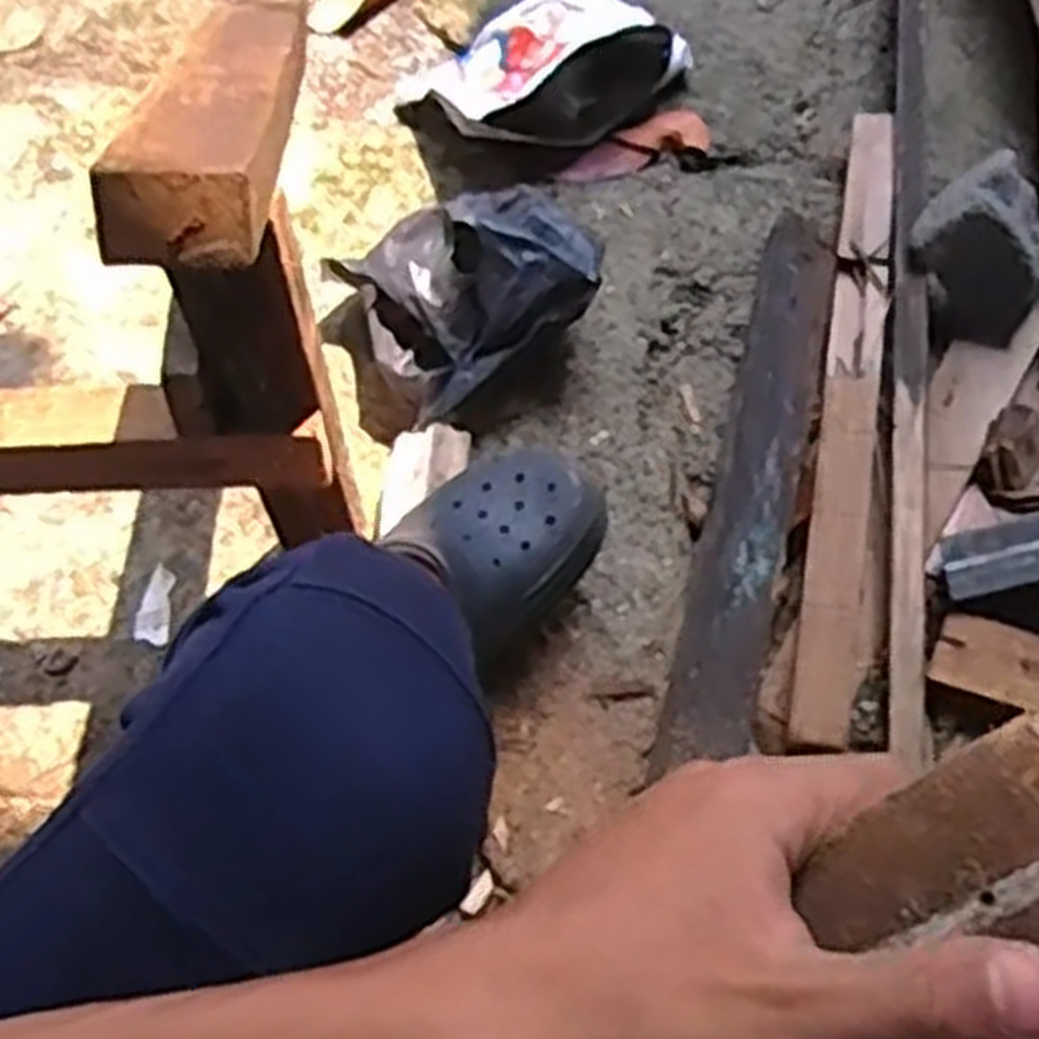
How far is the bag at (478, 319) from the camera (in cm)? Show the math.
Opposite edges: (372, 353), (595, 234)
True size ≈ 20.1 cm
Apparent size = √((595 - 372)² + (353 - 234)²) = 253 px
Focal length ≈ 1230 px
Distance from the camera = focal length × true size / apparent size = 1230 × 20.1 / 253 = 97.7 cm
